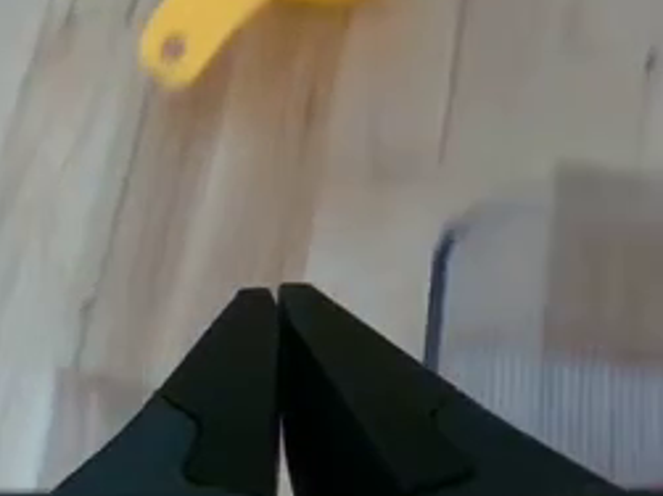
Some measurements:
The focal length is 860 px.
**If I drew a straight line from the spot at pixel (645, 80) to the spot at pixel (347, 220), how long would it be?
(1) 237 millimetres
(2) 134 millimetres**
(2)

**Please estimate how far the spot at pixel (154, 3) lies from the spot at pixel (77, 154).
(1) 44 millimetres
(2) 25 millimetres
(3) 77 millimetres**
(3)

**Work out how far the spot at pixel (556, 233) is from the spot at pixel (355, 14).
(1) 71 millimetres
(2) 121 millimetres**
(2)

